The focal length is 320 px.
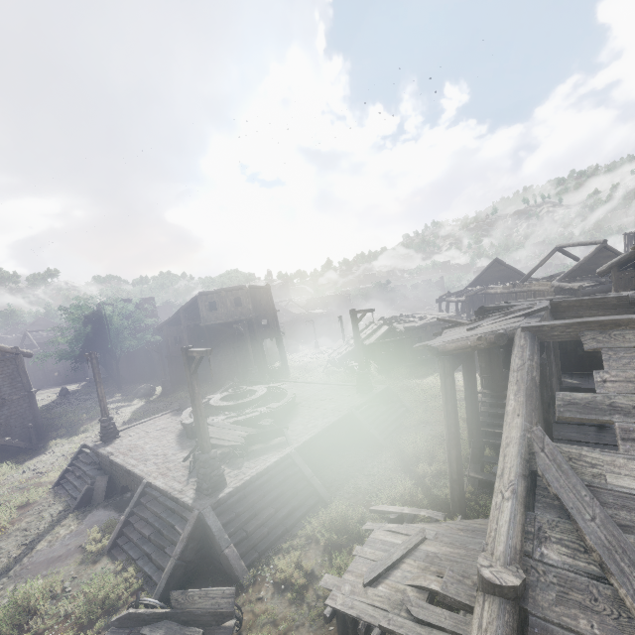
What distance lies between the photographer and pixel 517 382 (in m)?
6.65

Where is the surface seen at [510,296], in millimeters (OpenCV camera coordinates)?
(19203, -2123, 31594)

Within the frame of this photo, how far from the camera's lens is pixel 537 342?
24.4 ft

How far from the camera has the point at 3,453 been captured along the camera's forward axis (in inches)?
843

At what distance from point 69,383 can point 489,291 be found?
58446 mm

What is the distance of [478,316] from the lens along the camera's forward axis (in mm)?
12617

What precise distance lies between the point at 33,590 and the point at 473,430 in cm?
1408

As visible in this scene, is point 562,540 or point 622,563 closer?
point 622,563

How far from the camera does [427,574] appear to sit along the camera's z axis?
6.07 m

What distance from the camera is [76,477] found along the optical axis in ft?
50.2

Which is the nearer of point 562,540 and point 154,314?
point 562,540

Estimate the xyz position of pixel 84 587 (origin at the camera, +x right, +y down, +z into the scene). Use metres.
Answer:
(-6.33, 7.35, 8.63)

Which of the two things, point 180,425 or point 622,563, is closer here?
point 622,563

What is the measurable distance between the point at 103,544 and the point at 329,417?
9.57 metres

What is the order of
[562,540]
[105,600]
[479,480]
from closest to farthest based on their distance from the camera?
[562,540]
[105,600]
[479,480]

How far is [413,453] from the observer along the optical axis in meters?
13.4

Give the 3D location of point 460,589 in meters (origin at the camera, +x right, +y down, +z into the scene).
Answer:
(2.07, 3.94, 4.59)

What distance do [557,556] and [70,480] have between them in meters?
19.2

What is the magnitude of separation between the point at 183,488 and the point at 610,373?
12242 mm

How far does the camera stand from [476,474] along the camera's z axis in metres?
10.9

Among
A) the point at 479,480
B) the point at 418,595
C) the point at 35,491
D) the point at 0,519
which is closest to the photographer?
the point at 418,595

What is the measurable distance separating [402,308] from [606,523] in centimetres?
7580

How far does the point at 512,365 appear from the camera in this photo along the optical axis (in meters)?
7.18
